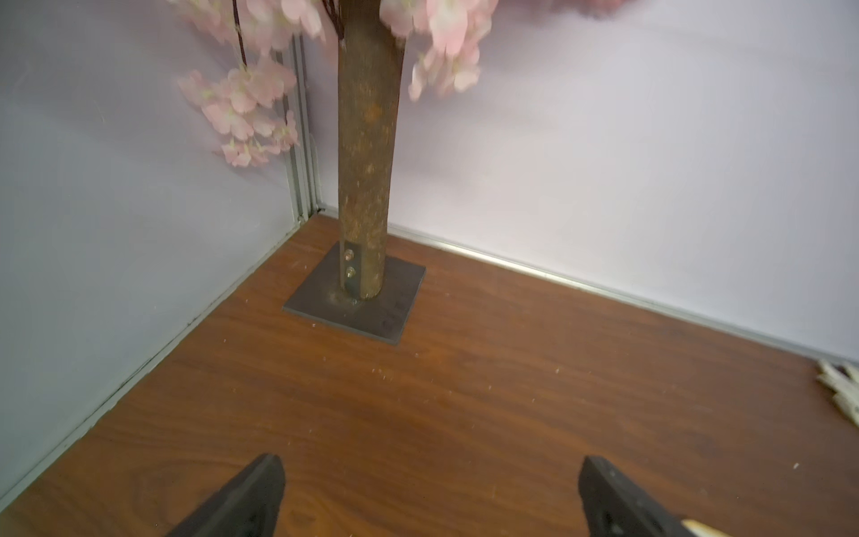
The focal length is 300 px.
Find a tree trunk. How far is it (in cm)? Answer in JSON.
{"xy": [371, 54], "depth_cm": 22.1}
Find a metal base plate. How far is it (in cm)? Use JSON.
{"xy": [374, 317], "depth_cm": 36.2}
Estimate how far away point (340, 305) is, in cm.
36.9
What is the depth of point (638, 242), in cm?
45.3
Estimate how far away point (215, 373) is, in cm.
28.9
